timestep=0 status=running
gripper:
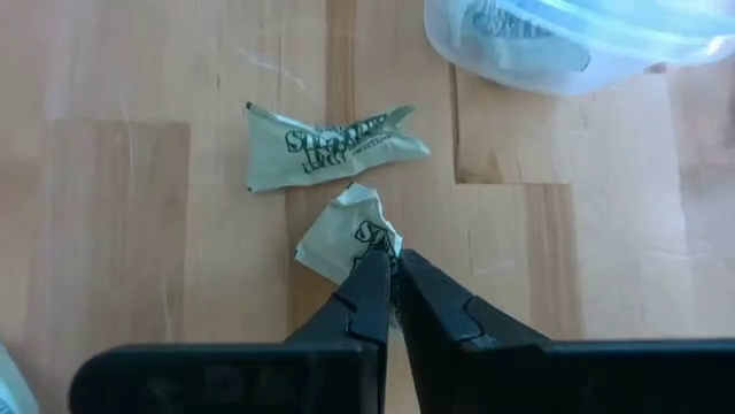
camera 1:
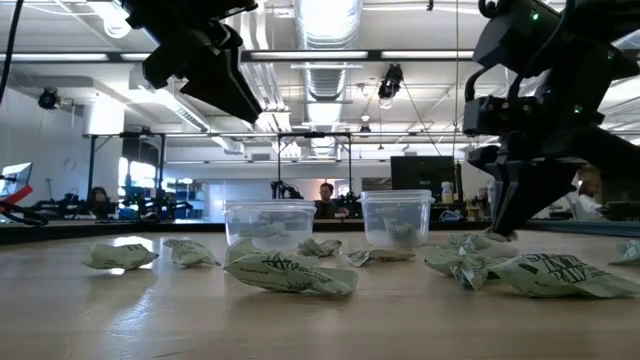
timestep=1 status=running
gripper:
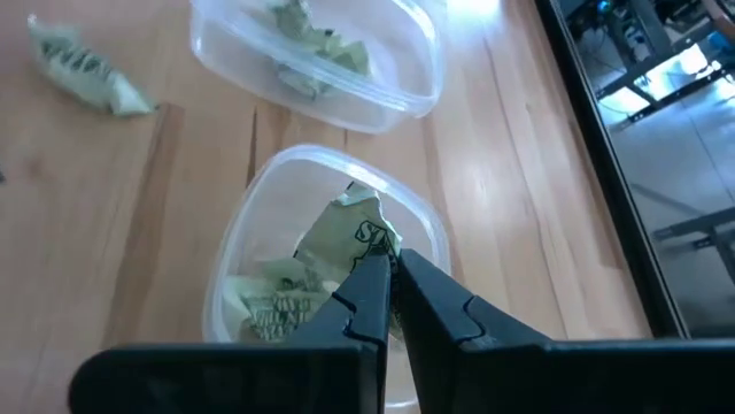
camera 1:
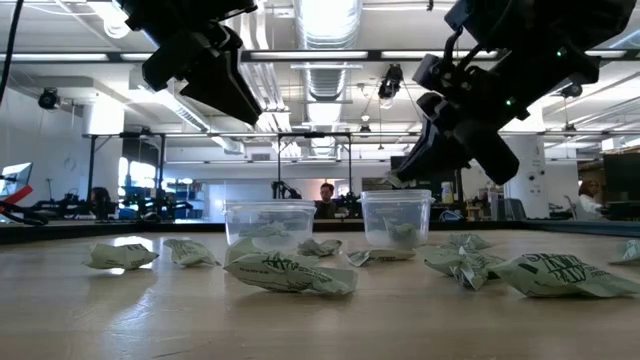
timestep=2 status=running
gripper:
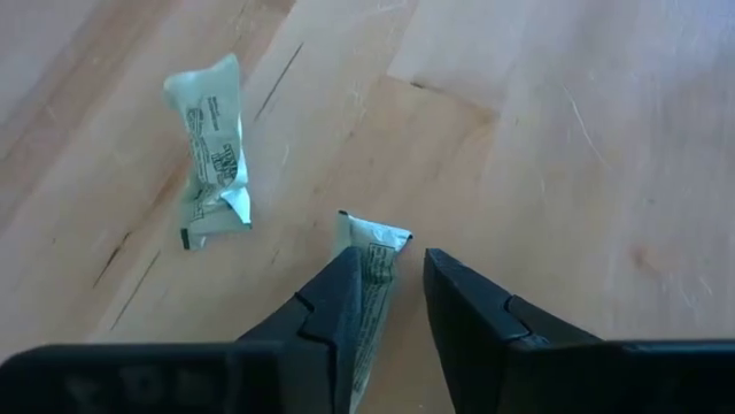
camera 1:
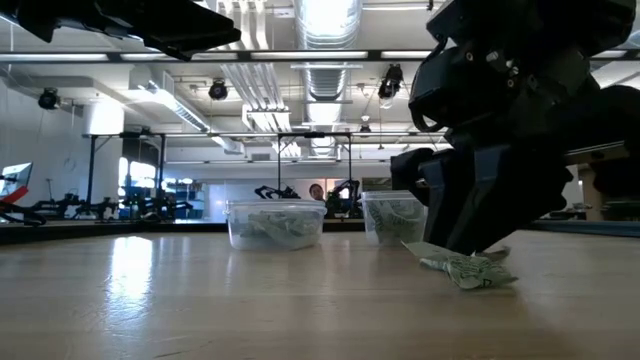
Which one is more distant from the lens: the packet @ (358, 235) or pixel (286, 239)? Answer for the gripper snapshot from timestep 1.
Pixel (286, 239).
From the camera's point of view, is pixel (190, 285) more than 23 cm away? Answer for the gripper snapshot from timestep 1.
No.
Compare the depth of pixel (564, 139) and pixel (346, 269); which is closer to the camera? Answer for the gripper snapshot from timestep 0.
Pixel (346, 269).
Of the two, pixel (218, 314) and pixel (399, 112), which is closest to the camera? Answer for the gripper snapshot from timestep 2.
Pixel (218, 314).
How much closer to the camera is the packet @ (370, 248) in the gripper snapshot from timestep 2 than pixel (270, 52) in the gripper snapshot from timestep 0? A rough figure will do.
2 cm.
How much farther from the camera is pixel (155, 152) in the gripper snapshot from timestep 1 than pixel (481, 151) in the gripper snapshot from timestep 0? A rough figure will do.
3 cm.
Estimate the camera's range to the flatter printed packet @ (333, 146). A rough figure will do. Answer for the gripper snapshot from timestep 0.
11 cm.
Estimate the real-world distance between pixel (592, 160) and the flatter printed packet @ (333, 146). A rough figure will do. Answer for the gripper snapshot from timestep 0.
9 cm.
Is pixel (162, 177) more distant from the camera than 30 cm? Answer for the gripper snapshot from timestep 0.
No.
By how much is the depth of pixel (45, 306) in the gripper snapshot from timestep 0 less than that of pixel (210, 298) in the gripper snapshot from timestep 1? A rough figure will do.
4 cm.
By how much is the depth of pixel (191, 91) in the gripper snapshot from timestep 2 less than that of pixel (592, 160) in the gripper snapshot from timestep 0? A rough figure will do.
3 cm.
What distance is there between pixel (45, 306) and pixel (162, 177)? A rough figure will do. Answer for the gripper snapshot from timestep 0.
5 cm.
